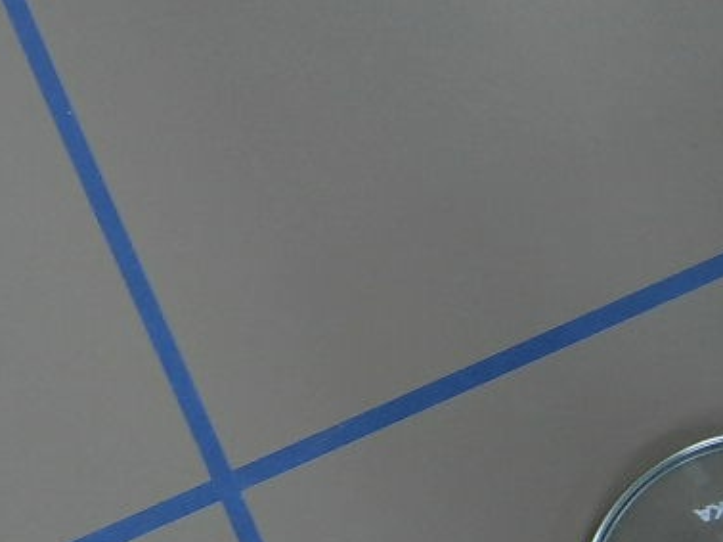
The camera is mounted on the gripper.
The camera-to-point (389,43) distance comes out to 0.416 m.
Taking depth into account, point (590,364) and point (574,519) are 0.071 m apart.
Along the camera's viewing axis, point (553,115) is 0.424 m out.
